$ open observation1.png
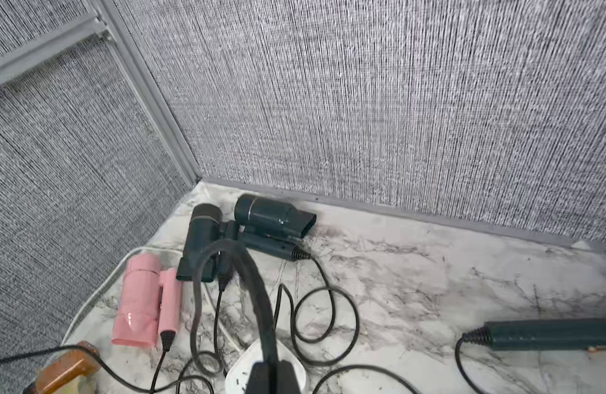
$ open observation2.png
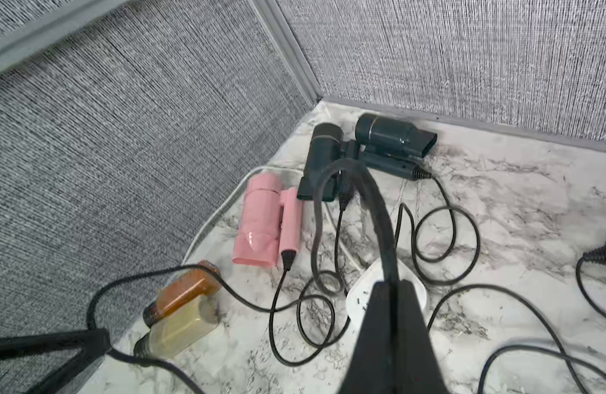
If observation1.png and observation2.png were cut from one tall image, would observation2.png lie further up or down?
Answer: Down
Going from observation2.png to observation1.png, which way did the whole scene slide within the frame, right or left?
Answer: Left
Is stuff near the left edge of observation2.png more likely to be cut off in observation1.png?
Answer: Yes
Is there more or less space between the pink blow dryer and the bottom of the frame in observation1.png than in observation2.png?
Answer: Less
